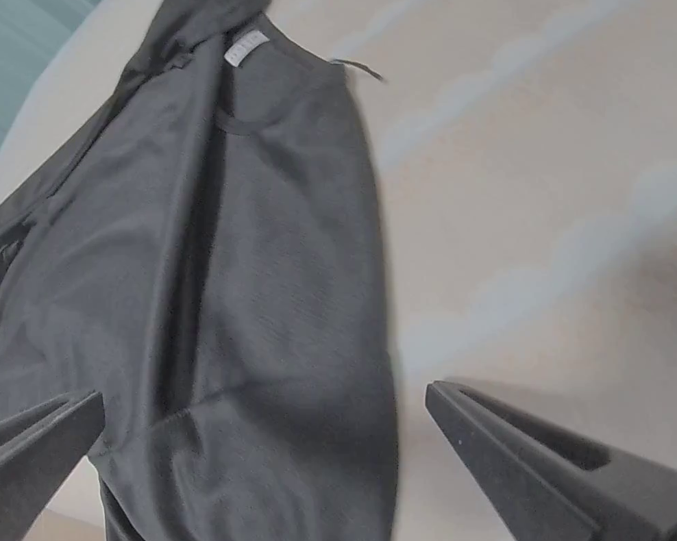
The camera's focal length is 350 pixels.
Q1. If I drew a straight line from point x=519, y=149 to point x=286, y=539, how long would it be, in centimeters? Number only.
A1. 15.6

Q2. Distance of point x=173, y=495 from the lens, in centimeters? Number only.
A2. 13.1

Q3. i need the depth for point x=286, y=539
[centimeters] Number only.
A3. 11.1

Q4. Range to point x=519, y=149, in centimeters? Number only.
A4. 11.7

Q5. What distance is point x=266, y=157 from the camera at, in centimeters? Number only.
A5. 16.9

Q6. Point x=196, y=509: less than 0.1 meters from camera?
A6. No.

